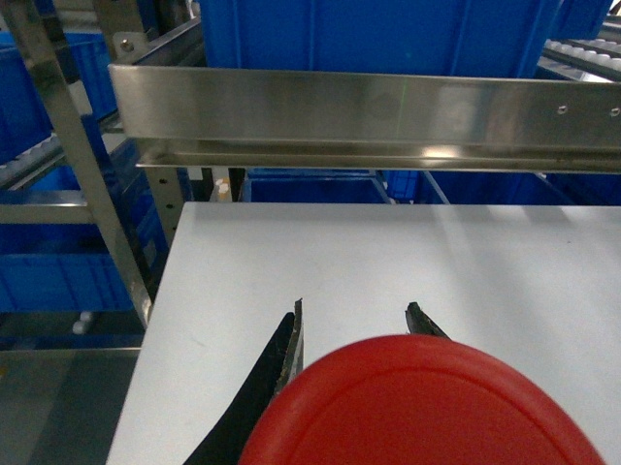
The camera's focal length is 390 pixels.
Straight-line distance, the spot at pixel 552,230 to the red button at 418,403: 0.50 meters.
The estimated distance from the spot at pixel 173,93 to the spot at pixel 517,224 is 0.42 meters.
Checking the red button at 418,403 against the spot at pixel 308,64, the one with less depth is the red button at 418,403.
